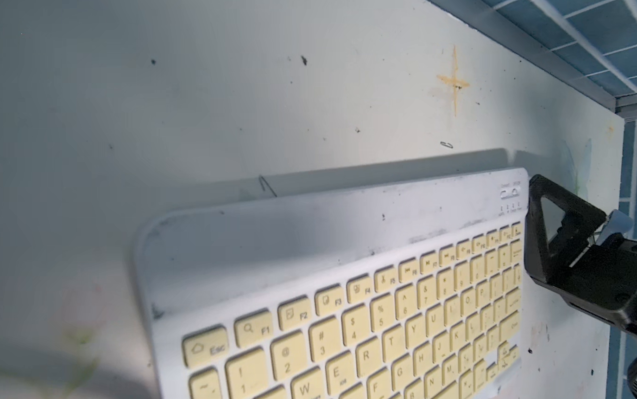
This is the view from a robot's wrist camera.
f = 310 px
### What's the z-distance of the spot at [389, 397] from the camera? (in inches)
That's 5.5 in.

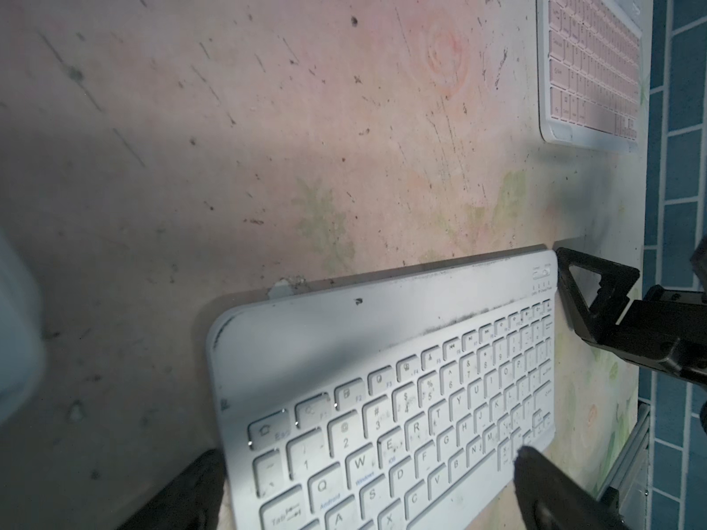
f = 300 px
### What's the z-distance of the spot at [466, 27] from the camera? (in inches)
That's 6.2 in.

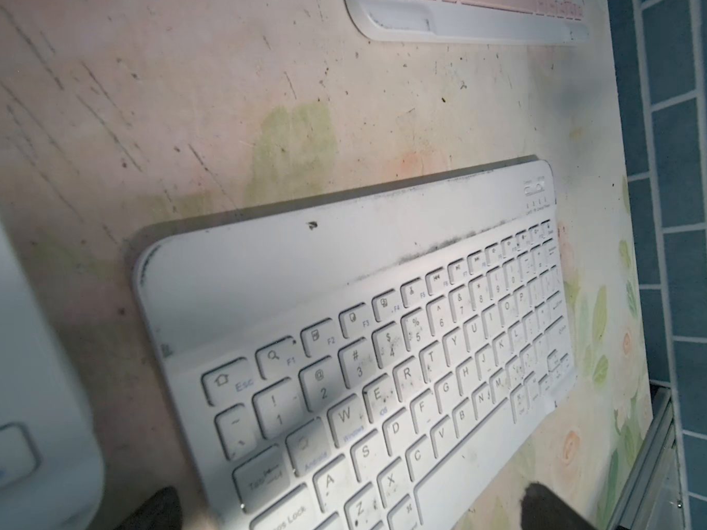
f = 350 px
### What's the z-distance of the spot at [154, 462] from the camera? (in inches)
That's 3.5 in.

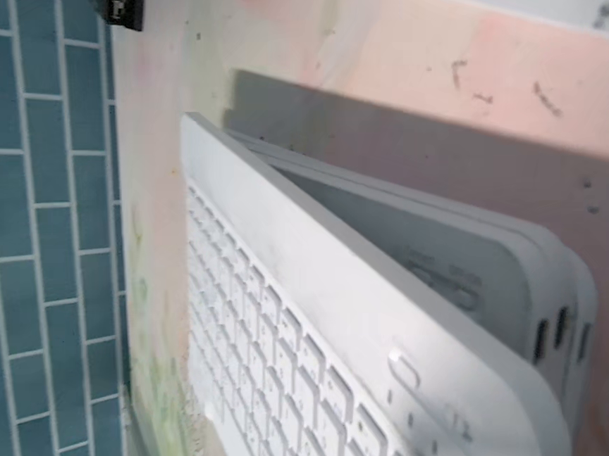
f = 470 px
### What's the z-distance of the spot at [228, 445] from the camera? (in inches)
That's 9.0 in.

